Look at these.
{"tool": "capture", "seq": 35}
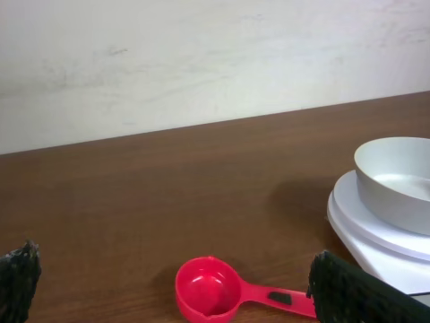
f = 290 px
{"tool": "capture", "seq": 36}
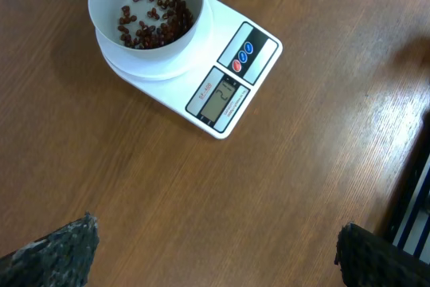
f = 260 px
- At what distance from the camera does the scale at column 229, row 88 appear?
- About 12.7 inches.
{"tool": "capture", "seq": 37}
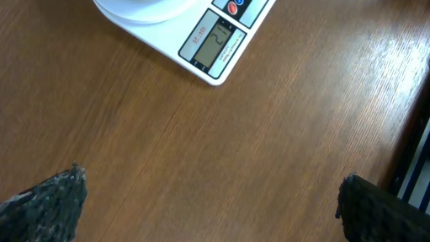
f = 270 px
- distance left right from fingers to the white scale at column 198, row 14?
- Left: 0.8 inches.
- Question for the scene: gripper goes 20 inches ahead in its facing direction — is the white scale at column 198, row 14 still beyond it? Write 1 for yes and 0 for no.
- 0
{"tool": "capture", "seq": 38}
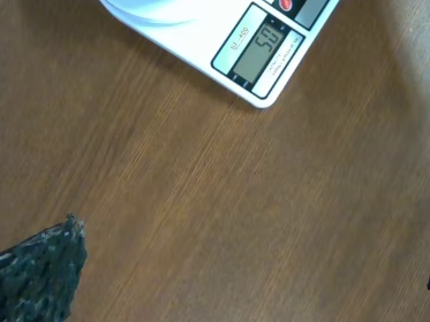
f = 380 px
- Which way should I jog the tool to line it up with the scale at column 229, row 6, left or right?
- Left.
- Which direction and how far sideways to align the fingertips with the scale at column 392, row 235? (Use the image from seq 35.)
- Right: 7.7 inches.
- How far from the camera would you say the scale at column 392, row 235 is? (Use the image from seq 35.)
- About 10.5 inches.
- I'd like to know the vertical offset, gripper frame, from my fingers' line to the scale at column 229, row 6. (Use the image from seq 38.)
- Up: 0.6 inches.
